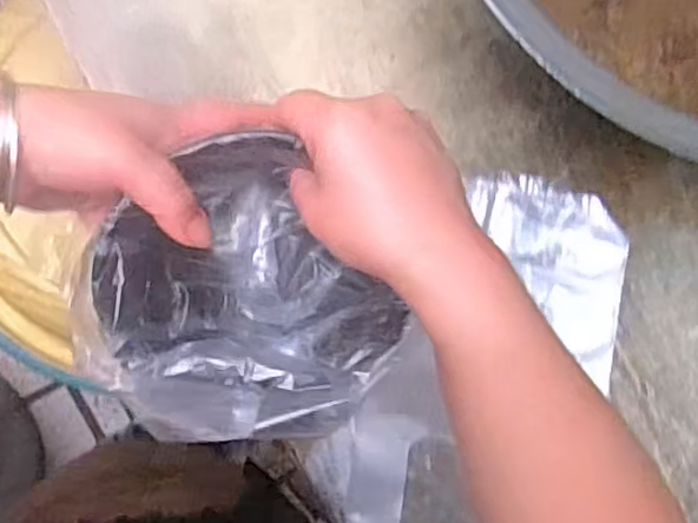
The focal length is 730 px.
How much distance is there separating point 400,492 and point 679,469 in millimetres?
231

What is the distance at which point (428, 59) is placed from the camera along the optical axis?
0.54 meters

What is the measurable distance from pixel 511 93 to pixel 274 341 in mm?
285

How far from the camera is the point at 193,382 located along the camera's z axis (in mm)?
348

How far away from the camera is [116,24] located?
509mm

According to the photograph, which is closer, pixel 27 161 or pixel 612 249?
pixel 27 161

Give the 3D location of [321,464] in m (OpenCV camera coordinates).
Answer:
(-0.020, 0.147, 0.529)

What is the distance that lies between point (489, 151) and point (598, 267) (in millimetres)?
124

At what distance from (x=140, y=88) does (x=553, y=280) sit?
0.34 metres

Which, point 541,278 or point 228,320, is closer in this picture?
point 228,320

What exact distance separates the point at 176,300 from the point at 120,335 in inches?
1.27

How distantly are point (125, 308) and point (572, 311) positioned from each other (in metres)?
0.35

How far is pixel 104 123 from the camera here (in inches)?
13.03

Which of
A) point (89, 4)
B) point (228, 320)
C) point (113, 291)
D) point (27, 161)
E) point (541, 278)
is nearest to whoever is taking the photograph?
point (27, 161)

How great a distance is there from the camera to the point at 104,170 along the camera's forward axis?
1.061ft

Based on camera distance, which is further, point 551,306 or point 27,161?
point 551,306

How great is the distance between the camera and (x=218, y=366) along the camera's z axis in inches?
13.56

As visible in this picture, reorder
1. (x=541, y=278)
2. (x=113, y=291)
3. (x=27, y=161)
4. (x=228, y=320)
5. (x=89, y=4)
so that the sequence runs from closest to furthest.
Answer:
(x=27, y=161) → (x=113, y=291) → (x=228, y=320) → (x=89, y=4) → (x=541, y=278)

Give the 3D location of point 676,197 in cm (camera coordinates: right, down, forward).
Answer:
(25.2, -4.9, 56.2)

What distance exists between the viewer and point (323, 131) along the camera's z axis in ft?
1.05

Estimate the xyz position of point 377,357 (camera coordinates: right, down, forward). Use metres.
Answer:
(0.014, 0.046, 0.351)

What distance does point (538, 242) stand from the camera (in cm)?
55.6

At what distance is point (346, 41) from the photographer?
1.749 ft
